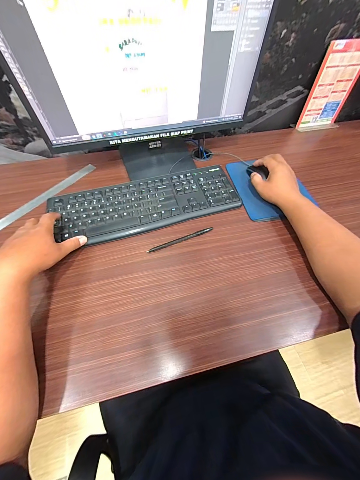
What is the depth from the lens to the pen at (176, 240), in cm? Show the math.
Opposite edges: (146, 252), (212, 228)
Actual span across the line of sight ≈ 15.0 cm
Apparent span = √((212 − 146)² + (252 − 228)²) = 70 px
Focal length ≈ 190 px
Distance = focal length × actual span ÷ apparent span = 190 × 15.0 ÷ 70 = 40.7 cm
